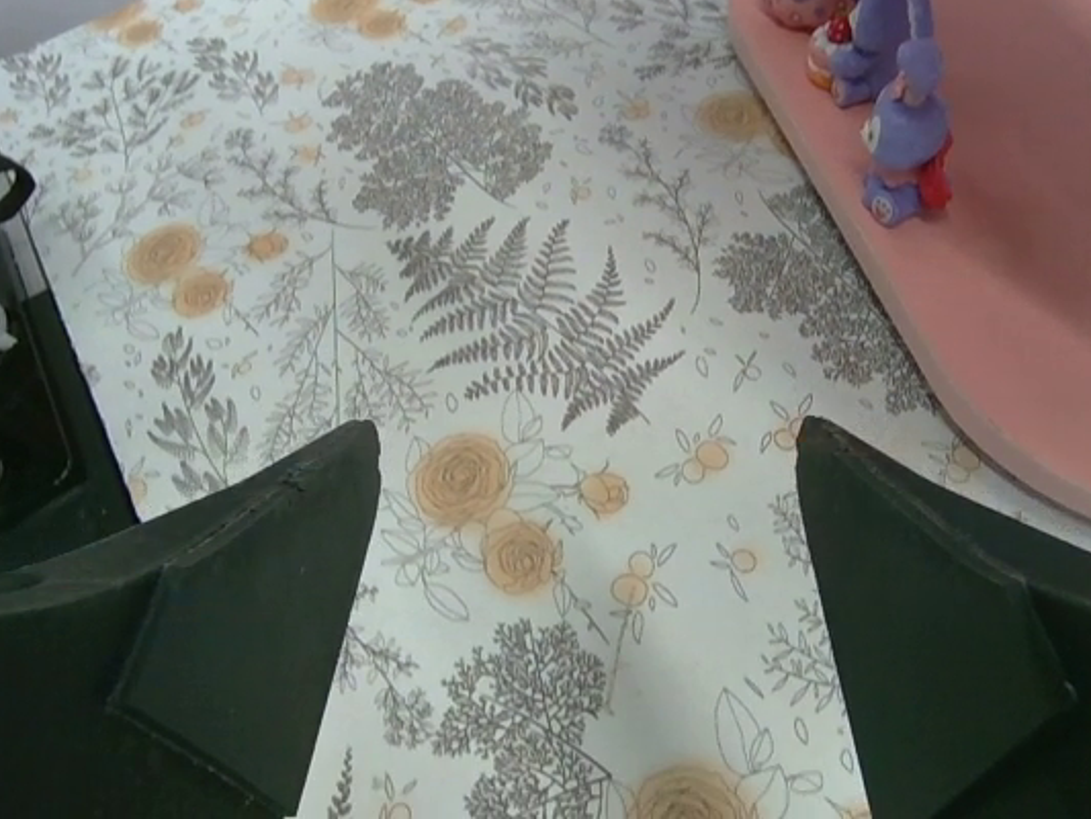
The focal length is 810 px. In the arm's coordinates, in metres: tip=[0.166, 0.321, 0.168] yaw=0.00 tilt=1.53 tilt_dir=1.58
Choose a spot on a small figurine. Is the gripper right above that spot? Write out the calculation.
Small figurine: at (905, 134)
Where the gripper would land: (644, 668)
Error right in the image ≈ 0.108 m
Error up in the image ≈ 0.166 m
Image right, in the arm's axes = (cos(yaw), sin(yaw)) = (cos(0.00), sin(0.00)) = (1.000, 0.000)
Image up, in the arm's axes = (-sin(yaw), cos(yaw)) = (0.000, 1.000)
Move = error right × image right + error up × image up = 0.108 × (1.000, 0.000) + 0.166 × (0.000, 1.000) = (0.108, 0.166) m
Target = tip + move = (0.166, 0.321) + (0.108, 0.166) = (0.274, 0.487) m
Distance to move = √(0.108² + 0.166²) = 0.198 m
Lined up (within 0.02 m)? 0.198 ≥ 0.02, so no
